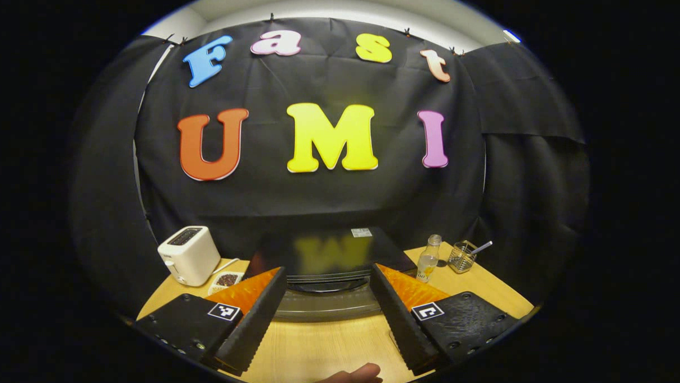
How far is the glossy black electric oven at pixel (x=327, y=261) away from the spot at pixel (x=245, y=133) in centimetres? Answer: 52.7 centimetres.
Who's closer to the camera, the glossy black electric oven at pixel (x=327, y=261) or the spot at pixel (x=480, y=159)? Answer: The glossy black electric oven at pixel (x=327, y=261).
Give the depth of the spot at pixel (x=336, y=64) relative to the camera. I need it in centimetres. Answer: 55.2 centimetres.
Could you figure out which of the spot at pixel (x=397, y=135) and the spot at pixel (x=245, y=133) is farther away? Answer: The spot at pixel (x=397, y=135).
